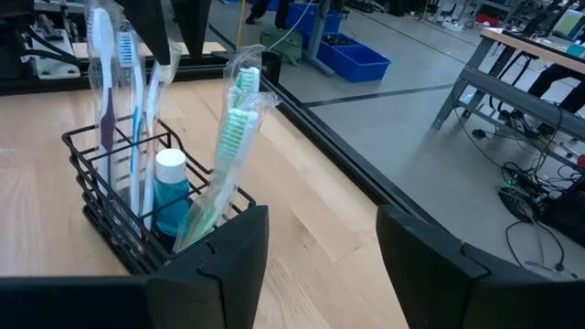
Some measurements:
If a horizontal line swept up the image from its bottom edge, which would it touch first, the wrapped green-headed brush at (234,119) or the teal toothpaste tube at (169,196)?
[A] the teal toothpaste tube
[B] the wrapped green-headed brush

A

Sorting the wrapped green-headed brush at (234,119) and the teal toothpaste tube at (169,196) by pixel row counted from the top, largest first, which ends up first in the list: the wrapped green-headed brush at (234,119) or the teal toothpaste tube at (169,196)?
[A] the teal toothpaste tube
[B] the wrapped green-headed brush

A

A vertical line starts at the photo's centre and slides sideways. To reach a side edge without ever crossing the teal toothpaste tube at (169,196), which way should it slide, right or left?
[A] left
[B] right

B

